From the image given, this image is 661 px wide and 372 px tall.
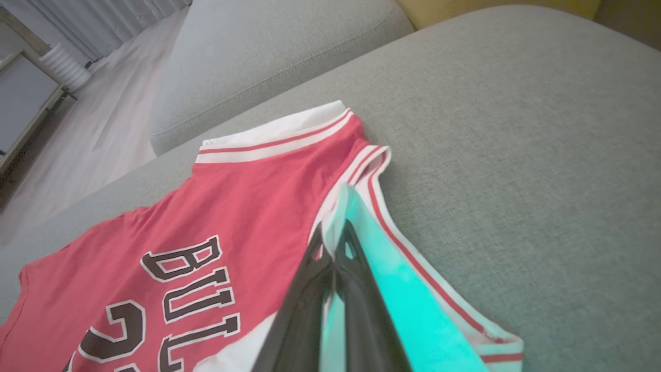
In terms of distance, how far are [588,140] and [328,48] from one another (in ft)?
1.250

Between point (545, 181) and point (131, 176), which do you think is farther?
point (131, 176)

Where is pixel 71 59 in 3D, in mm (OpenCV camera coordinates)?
(-2440, -1392, 2245)

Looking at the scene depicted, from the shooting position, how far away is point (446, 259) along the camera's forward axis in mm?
148

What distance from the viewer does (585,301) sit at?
0.391ft

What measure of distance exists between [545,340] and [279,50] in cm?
50.1

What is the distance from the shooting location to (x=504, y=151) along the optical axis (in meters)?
0.171

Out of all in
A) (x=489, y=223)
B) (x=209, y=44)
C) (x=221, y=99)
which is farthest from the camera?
(x=209, y=44)

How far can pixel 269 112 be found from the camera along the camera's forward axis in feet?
0.988

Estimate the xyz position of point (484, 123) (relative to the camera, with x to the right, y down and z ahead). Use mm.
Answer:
(115, -62, 188)

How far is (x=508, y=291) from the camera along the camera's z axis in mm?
132

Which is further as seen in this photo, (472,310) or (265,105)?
(265,105)

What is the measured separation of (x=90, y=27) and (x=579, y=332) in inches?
163.09

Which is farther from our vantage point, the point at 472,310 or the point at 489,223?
the point at 489,223

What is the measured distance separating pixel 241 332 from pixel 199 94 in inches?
17.96

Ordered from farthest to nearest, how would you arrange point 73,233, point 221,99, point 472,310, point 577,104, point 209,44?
point 209,44 → point 221,99 → point 73,233 → point 577,104 → point 472,310

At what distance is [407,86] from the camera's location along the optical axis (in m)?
0.239

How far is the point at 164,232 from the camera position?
0.211 metres

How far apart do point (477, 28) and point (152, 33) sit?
3.315 m

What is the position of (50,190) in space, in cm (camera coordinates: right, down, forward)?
(-158.5, -9.5, 136.8)

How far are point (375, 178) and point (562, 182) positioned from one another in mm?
113

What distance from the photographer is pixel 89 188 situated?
1201mm

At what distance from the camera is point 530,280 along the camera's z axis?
13.1cm
